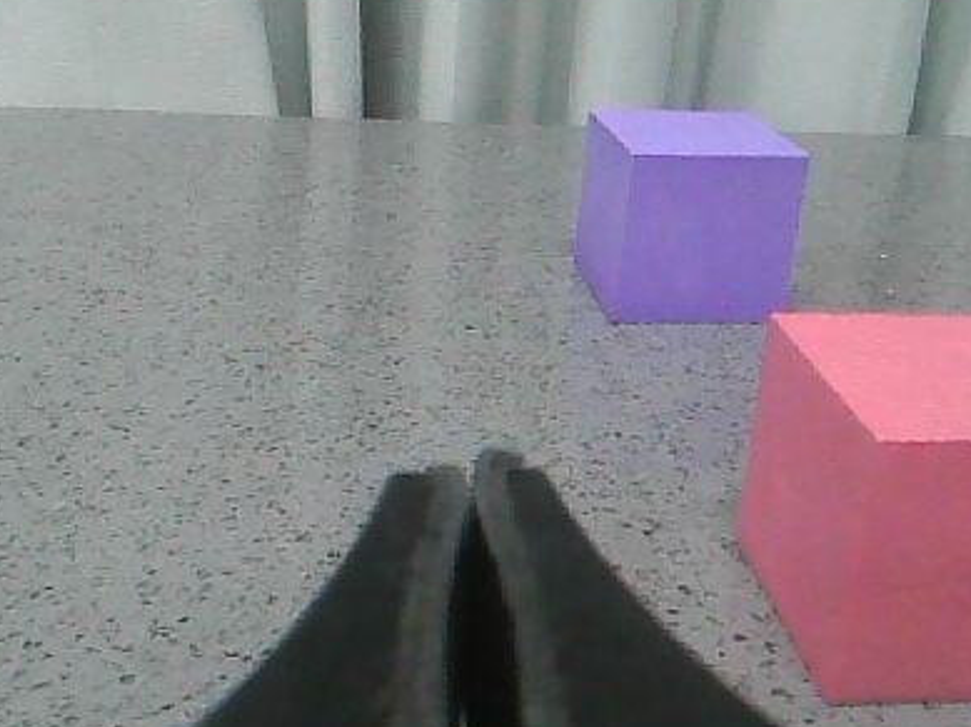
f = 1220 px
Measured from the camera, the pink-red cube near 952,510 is 22.8 cm away.
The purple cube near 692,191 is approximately 8.0 cm in width.
